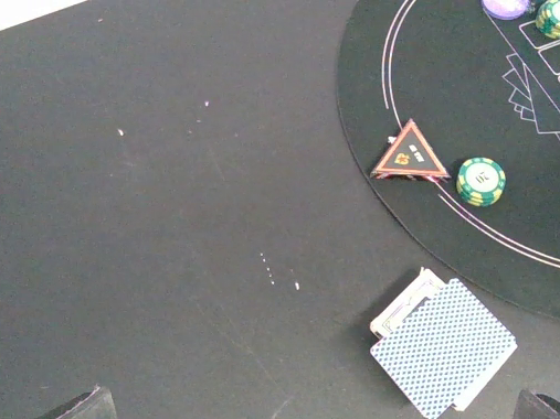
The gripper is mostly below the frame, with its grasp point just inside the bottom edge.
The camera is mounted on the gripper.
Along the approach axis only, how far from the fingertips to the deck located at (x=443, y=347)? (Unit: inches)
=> 7.0 in
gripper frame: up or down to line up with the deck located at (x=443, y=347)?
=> down
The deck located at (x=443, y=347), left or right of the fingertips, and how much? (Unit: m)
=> 0.089 m right
